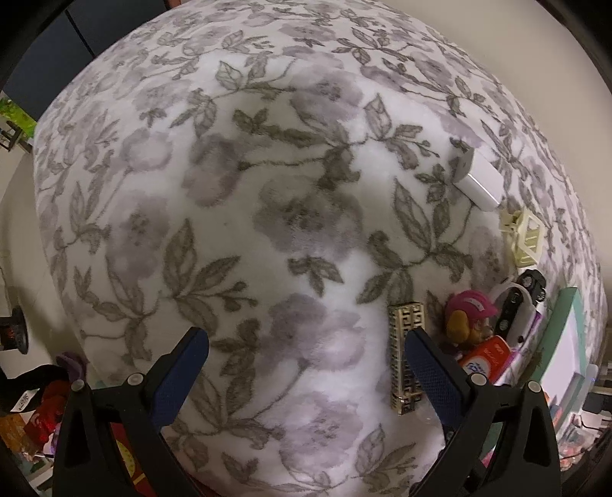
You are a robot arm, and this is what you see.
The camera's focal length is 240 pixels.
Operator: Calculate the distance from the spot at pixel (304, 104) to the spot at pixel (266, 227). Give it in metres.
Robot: 0.113
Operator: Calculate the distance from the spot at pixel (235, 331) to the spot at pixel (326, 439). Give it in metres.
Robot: 0.104
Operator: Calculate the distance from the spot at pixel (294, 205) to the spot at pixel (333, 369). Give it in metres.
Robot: 0.112
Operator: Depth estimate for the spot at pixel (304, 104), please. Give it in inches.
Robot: 6.5
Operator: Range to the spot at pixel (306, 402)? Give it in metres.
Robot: 0.139
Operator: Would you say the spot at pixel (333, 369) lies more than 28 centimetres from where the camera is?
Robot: no
